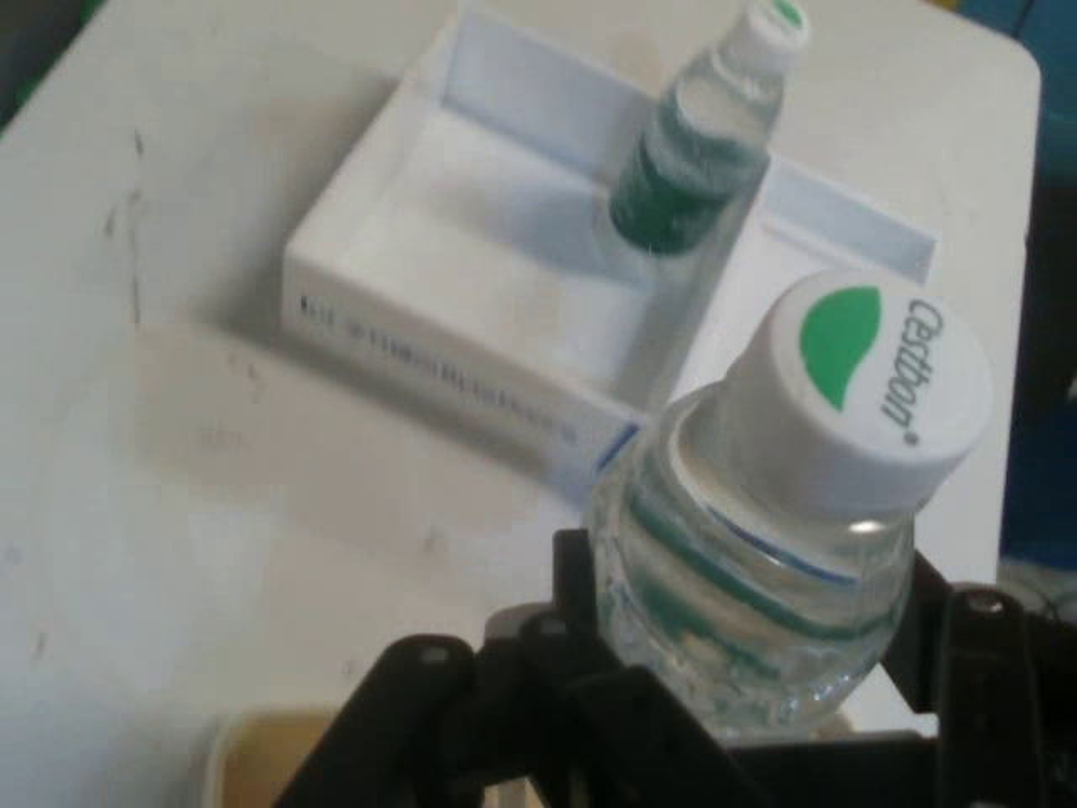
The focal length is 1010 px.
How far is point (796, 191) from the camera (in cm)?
62.7
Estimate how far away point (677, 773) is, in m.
0.098
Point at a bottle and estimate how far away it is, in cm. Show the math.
Position in the image: (700, 150)
Edges: (661, 97), (767, 153)
Span in the image = sqrt((767 - 661)**2 + (153 - 97)**2) = 120 px
Physical span ~ 6.2 cm
Distance = focal length * physical span / span in the image = 1010 * 6.2 / 120 = 52.2 cm
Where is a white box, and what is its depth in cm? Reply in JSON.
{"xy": [443, 265], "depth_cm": 57.8}
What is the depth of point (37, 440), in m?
0.487
